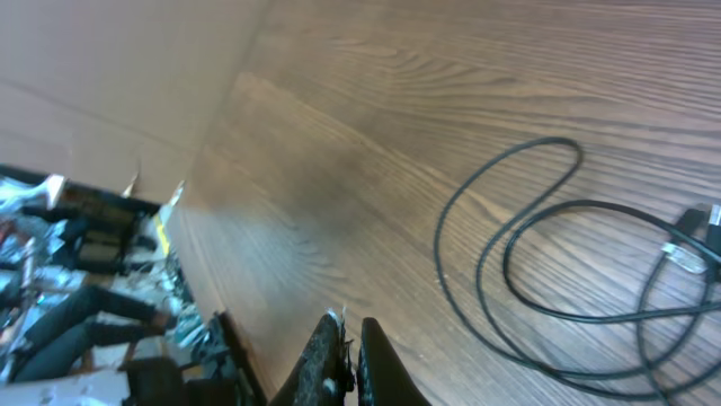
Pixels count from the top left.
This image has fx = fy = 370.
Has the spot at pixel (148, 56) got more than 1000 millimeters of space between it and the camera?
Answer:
No
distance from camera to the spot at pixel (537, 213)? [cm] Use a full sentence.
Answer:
From where the picture was taken, the spot at pixel (537, 213) is about 31.6 centimeters away.
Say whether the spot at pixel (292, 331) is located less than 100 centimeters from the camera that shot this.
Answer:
Yes
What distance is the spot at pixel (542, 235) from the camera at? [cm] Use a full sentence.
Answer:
In this image, the depth of the spot at pixel (542, 235) is roughly 30.9 centimeters.
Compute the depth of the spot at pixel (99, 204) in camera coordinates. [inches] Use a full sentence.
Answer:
The range from the camera to the spot at pixel (99, 204) is 126.4 inches.
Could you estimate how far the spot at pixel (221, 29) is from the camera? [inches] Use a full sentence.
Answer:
The spot at pixel (221, 29) lies at roughly 31.3 inches from the camera.
